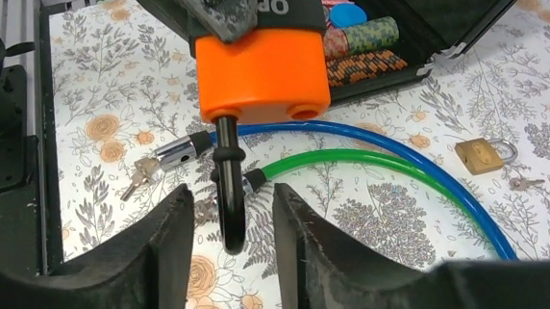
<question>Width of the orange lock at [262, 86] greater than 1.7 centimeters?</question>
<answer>Yes.</answer>
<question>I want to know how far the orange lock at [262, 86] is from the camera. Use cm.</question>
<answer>12.7 centimeters.</answer>
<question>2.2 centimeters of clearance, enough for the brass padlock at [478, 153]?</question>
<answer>No.</answer>
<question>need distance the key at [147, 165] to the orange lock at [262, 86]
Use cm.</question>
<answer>33.6 centimeters.</answer>
